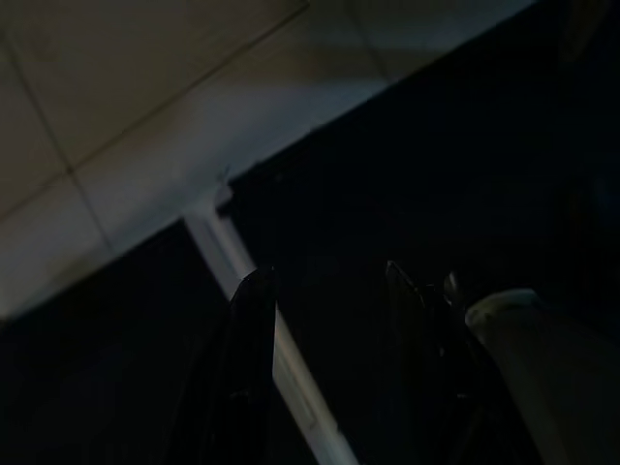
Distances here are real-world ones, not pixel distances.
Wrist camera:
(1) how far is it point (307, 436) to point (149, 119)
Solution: 599 mm.
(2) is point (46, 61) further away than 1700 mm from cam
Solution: No.
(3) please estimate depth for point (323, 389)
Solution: 628 mm.
